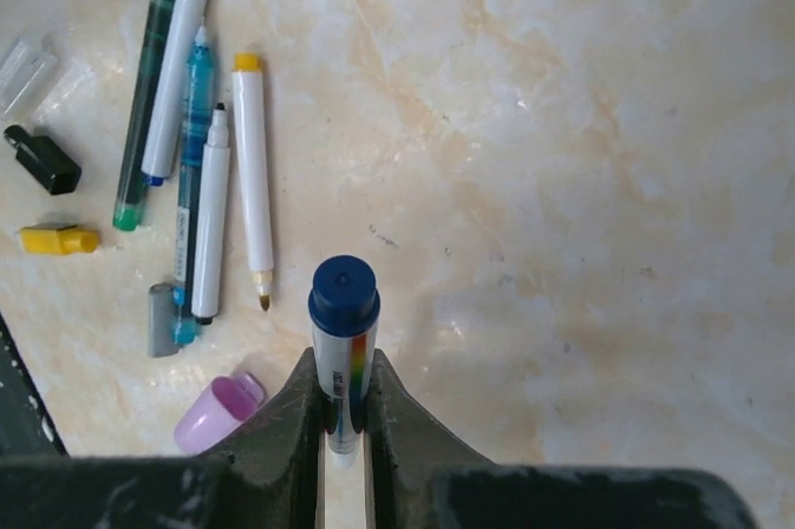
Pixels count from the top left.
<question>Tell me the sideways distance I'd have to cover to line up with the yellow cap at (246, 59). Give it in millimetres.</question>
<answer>From here, 33 mm to the left.</answer>
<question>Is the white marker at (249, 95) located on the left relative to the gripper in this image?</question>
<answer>Yes</answer>
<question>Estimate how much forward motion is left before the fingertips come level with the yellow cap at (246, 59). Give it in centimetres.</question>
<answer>It's 7.8 cm.</answer>
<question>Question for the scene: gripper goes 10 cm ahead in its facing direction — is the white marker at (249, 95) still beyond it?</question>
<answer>No</answer>
